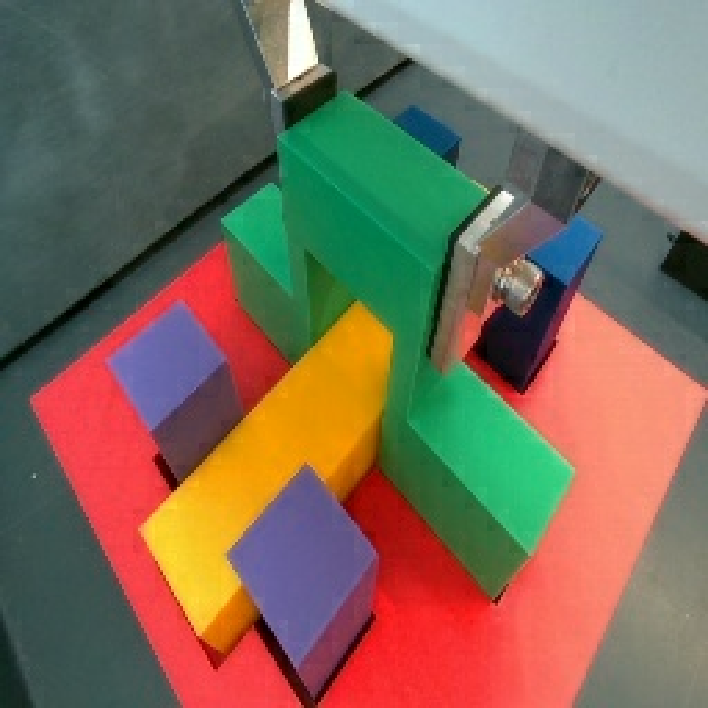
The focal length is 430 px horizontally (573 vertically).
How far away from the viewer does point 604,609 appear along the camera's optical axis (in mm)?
161

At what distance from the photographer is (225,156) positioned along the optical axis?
1.130 ft

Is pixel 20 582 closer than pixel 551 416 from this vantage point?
No

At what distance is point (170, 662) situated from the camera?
0.500 ft

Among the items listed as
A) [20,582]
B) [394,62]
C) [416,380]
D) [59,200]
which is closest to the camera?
[416,380]

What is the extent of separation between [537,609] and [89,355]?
0.721 ft

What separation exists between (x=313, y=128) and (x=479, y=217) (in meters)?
0.061

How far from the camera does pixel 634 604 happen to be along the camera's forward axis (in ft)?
0.692

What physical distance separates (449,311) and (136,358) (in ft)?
0.343

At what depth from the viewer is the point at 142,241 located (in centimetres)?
31.6

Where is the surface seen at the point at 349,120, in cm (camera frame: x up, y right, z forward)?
(5.9, 0.1, 14.3)

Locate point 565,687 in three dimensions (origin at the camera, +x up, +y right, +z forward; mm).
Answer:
(-87, 77, 150)

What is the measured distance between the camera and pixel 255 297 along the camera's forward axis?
0.691ft

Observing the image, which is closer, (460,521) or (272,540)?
(272,540)

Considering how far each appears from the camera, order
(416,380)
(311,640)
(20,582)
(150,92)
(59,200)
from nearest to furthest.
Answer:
(311,640), (416,380), (20,582), (59,200), (150,92)

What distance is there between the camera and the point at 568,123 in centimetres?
6.2

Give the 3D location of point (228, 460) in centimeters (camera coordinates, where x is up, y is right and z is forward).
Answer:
(-2.8, -4.3, 15.9)

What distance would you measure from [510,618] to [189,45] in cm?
35.0

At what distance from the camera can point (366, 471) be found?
0.607 feet

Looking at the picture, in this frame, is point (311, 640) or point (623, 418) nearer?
point (311, 640)

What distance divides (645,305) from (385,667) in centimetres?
26.5

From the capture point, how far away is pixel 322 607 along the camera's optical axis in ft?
0.369
